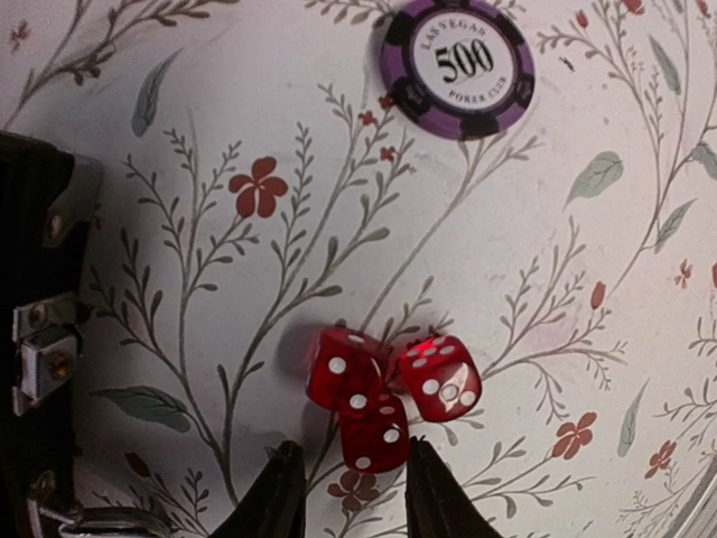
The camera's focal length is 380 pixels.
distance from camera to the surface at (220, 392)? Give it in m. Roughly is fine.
About 0.09 meters
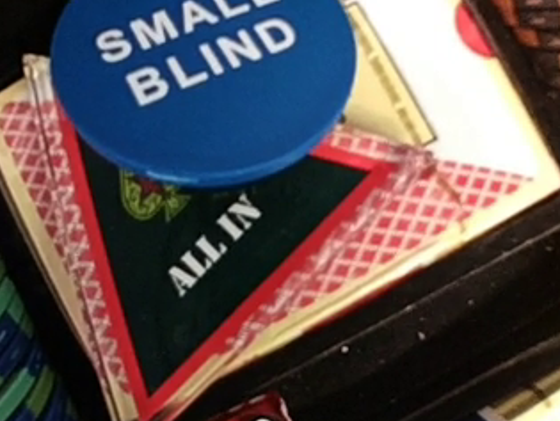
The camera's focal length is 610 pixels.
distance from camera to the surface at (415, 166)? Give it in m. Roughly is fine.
About 0.10 meters
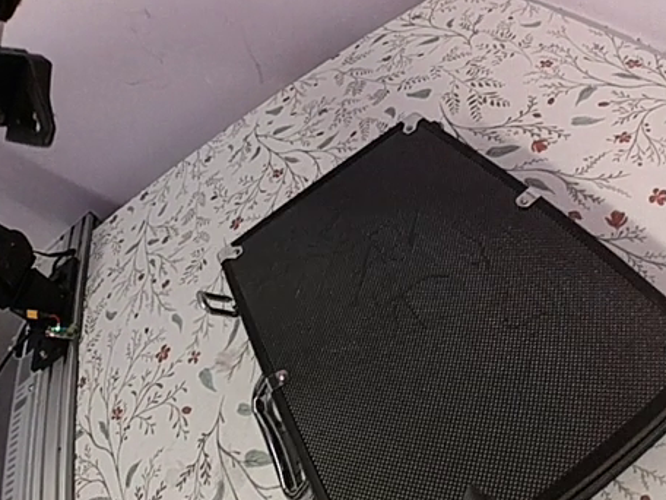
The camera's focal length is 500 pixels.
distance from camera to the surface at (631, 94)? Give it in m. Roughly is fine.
About 0.38 meters
